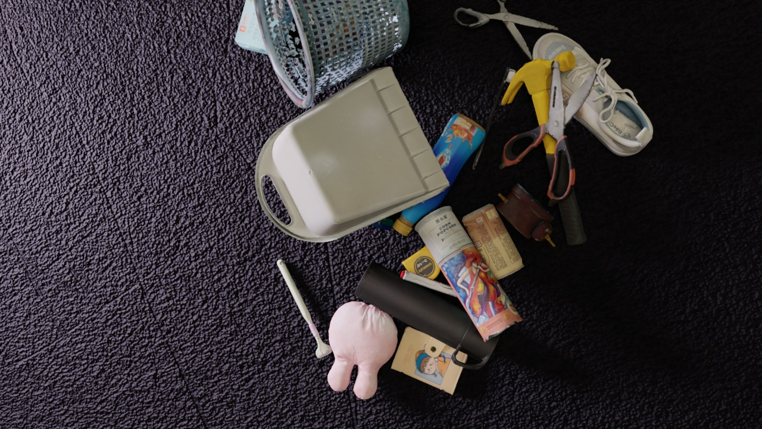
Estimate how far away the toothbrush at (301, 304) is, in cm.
97.8
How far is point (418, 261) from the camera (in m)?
0.92
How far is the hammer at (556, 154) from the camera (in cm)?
87.4
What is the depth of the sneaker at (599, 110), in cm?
85.7
